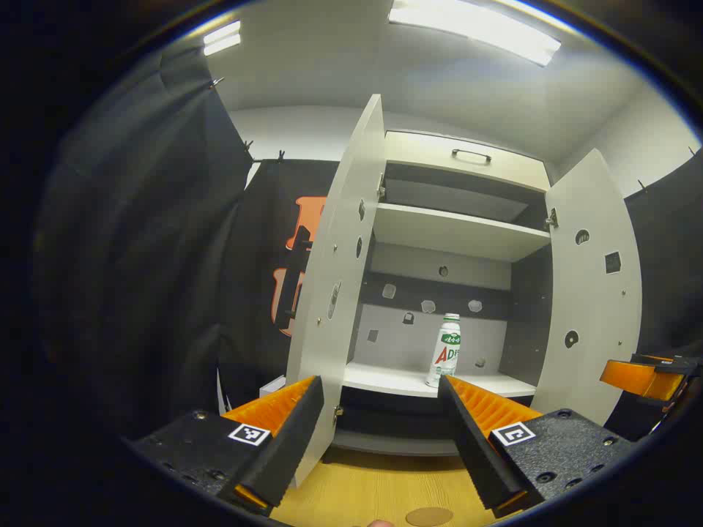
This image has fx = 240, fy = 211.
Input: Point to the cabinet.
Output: (450,235)
